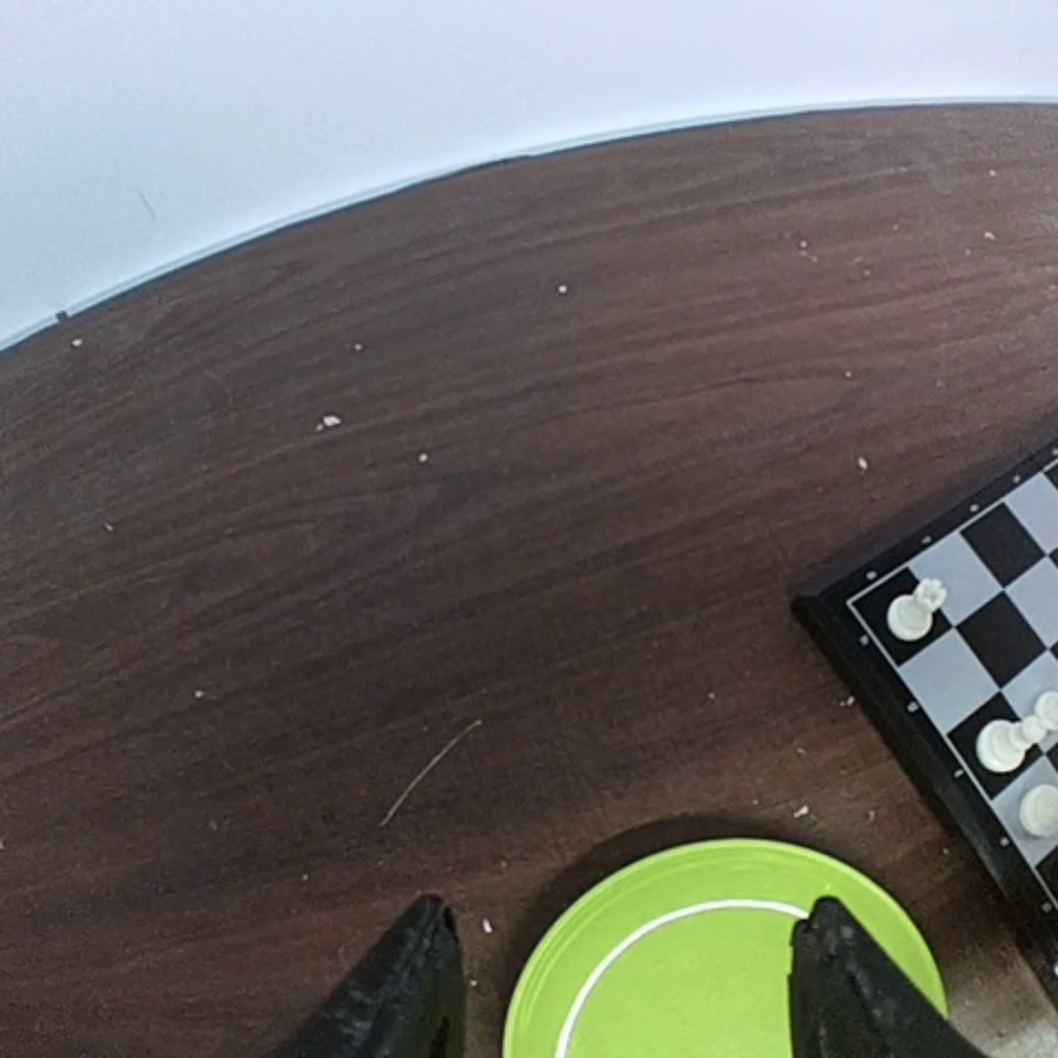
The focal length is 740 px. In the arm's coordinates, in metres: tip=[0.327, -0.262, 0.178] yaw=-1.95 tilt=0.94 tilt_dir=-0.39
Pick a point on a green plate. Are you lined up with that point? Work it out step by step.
Green plate: pixel (666, 964)
Spot straight below the gripper: (617, 933)
Gap right in the image ≈ 0.017 m
Gap up in the image ≈ -0.010 m
Image right, in the arm's axes = (cos(yaw), sin(yaw)) = (cos(-1.95), sin(-1.95)) = (-0.370, -0.929)
Image up, in the arm's axes = (-sin(yaw), cos(yaw)) = (0.929, -0.370)
Move = gap right × image right + gap up × image up = 0.017 × (-0.370, -0.929) + (-0.010) × (0.929, -0.370) = (-0.016, -0.012) m
Goal = tip + move = (0.327, -0.262) + (-0.016, -0.012) = (0.311, -0.274) m
Length of the move = √((-0.016)² + (-0.012)²) = 0.02000 m
Lined up (within 0.02 m)? 0.02000 ≥ 0.02, so no
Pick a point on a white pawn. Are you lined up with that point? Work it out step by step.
White pawn: pixel (1048, 805)
Spot straight below the gripper: (617, 933)
Gap right in the image ≈ 0.160 m
Gap up in the image ≈ 0.035 m
Image right, in the arm's axes = (cos(yaw), sin(yaw)) = (cos(-1.95), sin(-1.95)) = (-0.370, -0.929)
Image up, in the arm's axes = (-sin(yaw), cos(yaw)) = (0.929, -0.370)
Move = gap right × image right + gap up × image up = 0.160 × (-0.370, -0.929) + 0.035 × (0.929, -0.370) = (-0.027, -0.162) m
Goal = tip + move = (0.327, -0.262) + (-0.027, -0.162) = (0.300, -0.424) m
Length of the move = √((-0.027)² + (-0.162)²) = 0.164 m
Lined up (within 0.02 m)? 0.164 ≥ 0.02, so no
